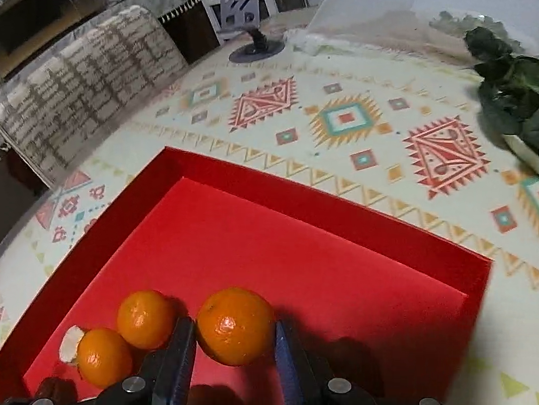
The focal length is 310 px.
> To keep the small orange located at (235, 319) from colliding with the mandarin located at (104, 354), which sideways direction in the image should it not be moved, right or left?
left
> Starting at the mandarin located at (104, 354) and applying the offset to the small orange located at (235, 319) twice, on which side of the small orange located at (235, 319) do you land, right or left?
right
